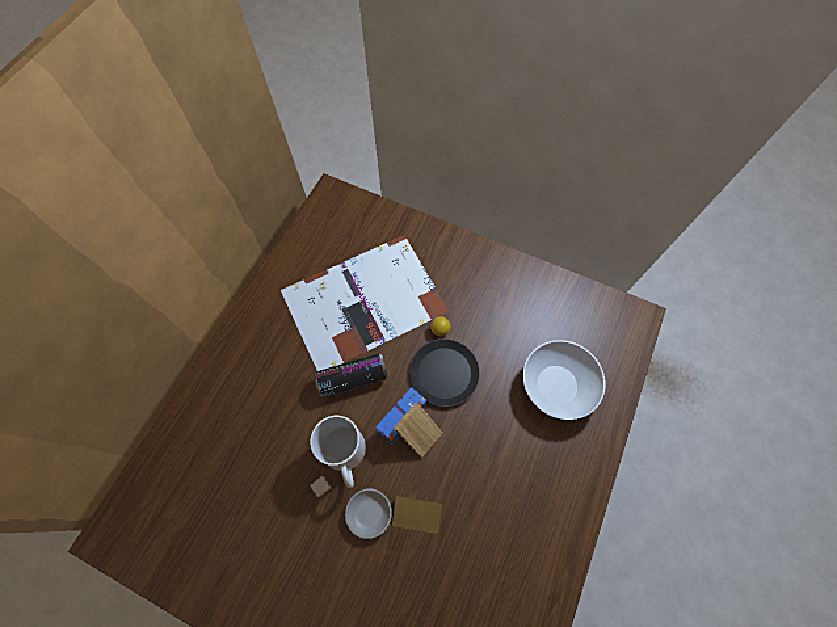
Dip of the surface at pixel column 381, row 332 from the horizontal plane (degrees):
0
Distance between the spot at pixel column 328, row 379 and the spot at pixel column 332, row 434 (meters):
0.11
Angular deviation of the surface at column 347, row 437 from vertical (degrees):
89
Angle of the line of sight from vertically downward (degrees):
23
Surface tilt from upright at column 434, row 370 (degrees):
90
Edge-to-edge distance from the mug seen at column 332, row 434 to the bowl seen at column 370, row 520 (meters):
0.02
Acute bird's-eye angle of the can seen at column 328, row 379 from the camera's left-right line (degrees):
17
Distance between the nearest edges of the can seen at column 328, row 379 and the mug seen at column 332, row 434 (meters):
0.06
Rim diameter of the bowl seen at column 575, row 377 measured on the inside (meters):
0.15
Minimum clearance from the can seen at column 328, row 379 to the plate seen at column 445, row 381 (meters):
0.04
